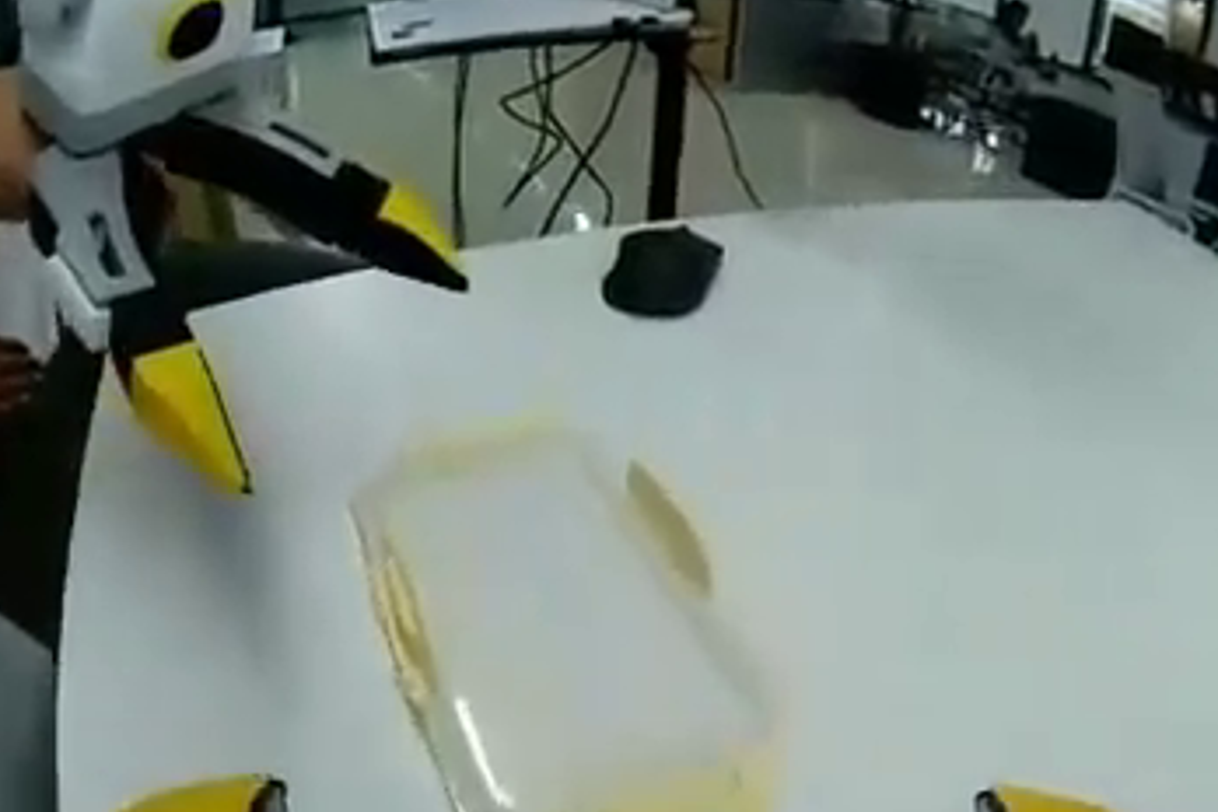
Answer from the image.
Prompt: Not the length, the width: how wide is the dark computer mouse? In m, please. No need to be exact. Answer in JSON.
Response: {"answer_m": 0.06}

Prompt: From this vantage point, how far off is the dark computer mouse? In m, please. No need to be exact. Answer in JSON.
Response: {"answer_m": 0.43}

